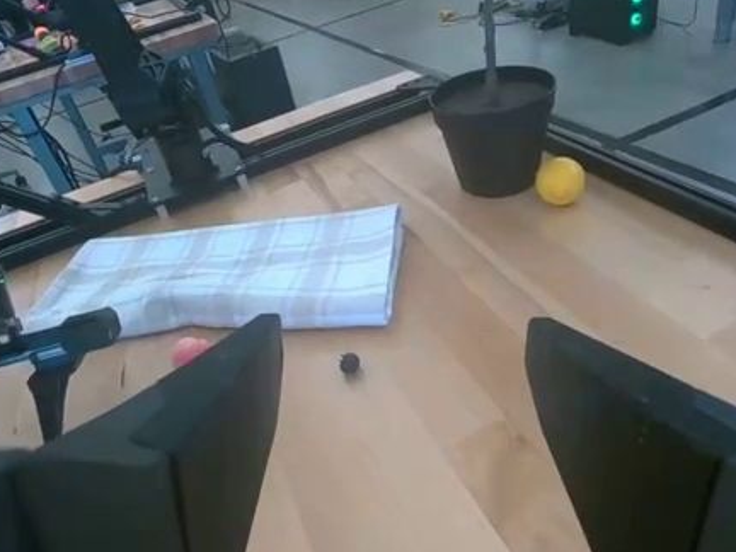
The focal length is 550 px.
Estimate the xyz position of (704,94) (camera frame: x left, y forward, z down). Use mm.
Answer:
(-1642, 2666, -887)

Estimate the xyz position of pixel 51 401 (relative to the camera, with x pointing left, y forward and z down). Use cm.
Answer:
(21.7, 37.2, 8.6)

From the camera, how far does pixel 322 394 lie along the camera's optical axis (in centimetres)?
39.8

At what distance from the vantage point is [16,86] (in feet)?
4.867

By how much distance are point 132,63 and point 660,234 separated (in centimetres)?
54.3

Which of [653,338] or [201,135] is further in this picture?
[201,135]

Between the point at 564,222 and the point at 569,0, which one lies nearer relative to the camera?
the point at 564,222

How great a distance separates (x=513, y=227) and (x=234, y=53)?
2629 millimetres

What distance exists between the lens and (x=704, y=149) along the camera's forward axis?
227.8 cm

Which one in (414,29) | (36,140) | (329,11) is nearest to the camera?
(36,140)

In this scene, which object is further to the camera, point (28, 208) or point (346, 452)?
point (28, 208)

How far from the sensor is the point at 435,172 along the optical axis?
2.086 feet

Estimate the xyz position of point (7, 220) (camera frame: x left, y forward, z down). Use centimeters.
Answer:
(47.6, 71.0, -7.3)

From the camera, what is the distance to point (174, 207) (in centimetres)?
68.2

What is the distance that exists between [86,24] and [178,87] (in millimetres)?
117

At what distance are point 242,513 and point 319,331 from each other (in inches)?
14.54

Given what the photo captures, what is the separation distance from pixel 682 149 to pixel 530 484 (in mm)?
2444

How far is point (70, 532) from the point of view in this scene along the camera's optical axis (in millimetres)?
43

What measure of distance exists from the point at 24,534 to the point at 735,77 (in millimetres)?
3442

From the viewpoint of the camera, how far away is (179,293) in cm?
49.5

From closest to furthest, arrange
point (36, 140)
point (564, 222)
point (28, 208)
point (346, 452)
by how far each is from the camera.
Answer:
point (346, 452) → point (564, 222) → point (28, 208) → point (36, 140)

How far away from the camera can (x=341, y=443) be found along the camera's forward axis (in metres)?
0.359

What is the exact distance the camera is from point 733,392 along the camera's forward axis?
0.330 metres
